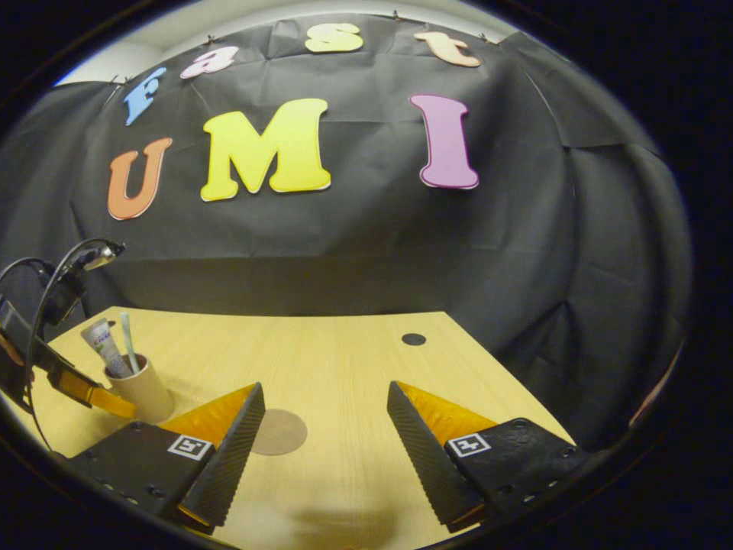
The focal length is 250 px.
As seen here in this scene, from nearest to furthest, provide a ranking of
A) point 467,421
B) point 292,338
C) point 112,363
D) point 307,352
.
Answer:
point 467,421 → point 112,363 → point 307,352 → point 292,338

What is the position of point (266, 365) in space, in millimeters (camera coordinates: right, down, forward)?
(-158, 166, 361)

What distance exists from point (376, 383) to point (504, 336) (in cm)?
53.4

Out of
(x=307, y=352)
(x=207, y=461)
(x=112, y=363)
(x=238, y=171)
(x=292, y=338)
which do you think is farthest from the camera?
(x=238, y=171)

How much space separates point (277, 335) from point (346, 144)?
1.686 ft

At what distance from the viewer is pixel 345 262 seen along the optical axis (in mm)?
587

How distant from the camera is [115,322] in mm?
452

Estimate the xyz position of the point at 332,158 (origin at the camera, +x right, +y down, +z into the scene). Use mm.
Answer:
(-66, -309, 527)

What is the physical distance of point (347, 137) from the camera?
517mm

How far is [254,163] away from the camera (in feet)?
1.72

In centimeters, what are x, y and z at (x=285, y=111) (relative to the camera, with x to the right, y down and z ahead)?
(-17.4, -48.1, 49.2)

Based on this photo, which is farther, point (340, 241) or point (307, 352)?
point (340, 241)

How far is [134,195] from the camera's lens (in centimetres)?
49.9

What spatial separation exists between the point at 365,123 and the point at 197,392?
2.314 ft

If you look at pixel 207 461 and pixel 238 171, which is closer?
pixel 207 461

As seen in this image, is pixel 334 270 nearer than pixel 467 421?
No

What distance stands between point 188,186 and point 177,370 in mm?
544

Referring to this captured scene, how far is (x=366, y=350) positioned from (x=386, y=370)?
0.243 ft

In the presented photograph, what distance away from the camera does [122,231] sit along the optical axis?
512mm

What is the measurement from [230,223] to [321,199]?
9.42 inches

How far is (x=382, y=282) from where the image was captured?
0.61m

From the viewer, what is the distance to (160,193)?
1.690 feet

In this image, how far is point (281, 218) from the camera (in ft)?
1.82
